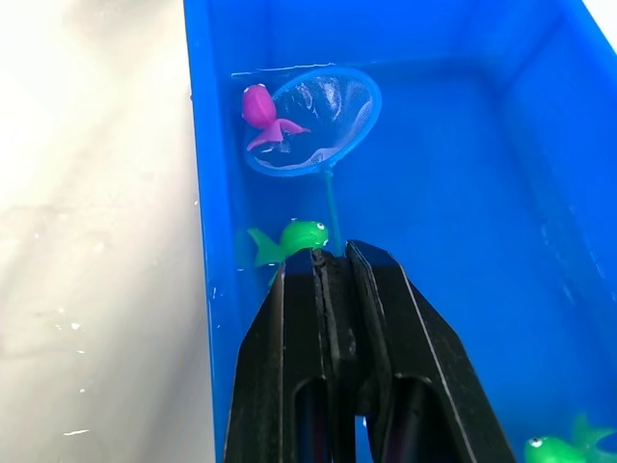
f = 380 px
Query: Tell me how far into the scene point (141, 274) sits, measured from the camera. In centimeters, please.
Result: 19.8 cm
Query: what depth is point (38, 252) at
In centimeters, please.
Result: 19.8 cm
Query: So which is further, point (212, 115) or point (282, 57)?
Result: point (282, 57)
Query: From this vantage point, how far off is point (239, 306), in centimeters?
Result: 10.8 cm
Query: Please compute the straight-line distance between point (38, 252) and point (79, 245). In centimeters, please.
Result: 2.1 cm
